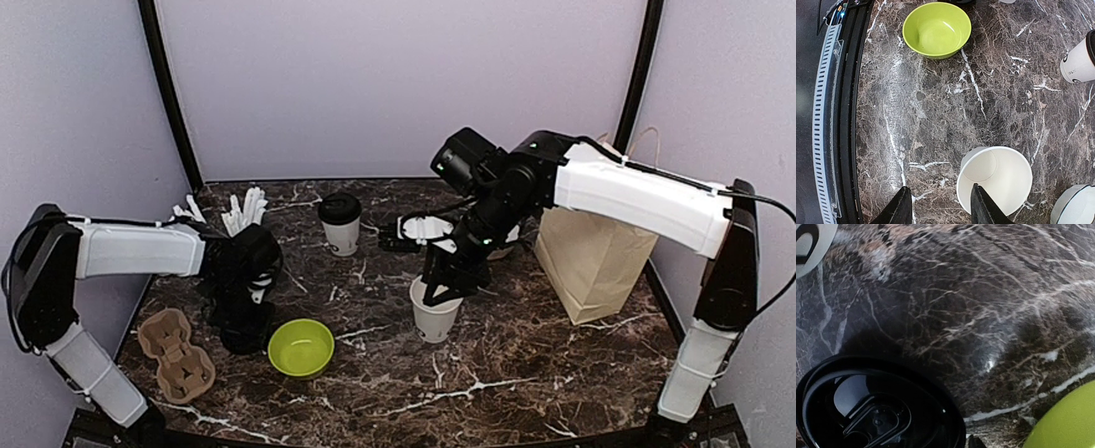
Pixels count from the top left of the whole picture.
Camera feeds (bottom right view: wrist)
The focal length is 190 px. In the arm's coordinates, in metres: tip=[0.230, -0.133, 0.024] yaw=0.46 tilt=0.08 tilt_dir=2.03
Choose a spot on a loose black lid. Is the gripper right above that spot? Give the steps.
Loose black lid: at (875, 423)
Where the gripper would land: (940, 447)
Gap right in the picture ≈ -0.035 m
Gap up in the picture ≈ 0.012 m
Picture right, in the arm's axes = (cos(yaw), sin(yaw)) = (cos(0.46), sin(0.46)) = (0.896, 0.444)
Picture up, in the arm's axes = (-sin(yaw), cos(yaw)) = (-0.444, 0.896)
Move = gap right * picture right + gap up * picture up = -0.035 * (0.896, 0.444) + 0.012 * (-0.444, 0.896) = (-0.037, -0.005) m
Goal = tip + move = (0.230, -0.133) + (-0.037, -0.005) = (0.193, -0.138) m
Distance to move = sqrt((-0.037)^2 + (-0.005)^2) = 0.037 m
Lined up (within 0.02 m)? 0.037 >= 0.02, so no
